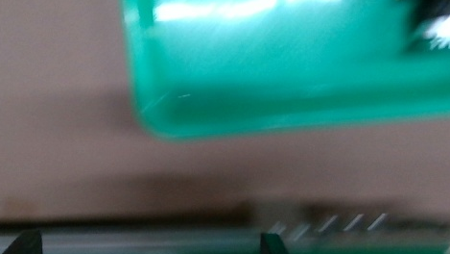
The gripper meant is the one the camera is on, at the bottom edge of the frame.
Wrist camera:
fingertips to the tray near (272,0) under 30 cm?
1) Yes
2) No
1
